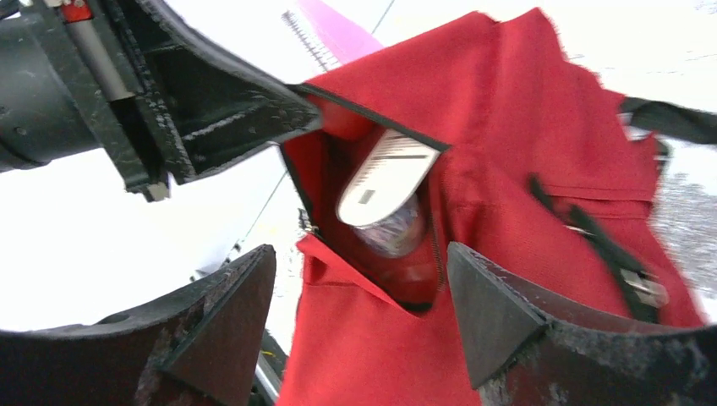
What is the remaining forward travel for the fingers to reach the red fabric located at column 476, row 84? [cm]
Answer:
Around 13.7 centimetres.
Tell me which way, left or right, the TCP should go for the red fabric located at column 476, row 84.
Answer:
Right.
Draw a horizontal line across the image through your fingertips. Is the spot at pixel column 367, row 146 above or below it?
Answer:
Above.
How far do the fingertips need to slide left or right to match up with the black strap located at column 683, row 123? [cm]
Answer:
Right by 25.6 centimetres.
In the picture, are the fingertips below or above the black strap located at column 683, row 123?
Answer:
Below.
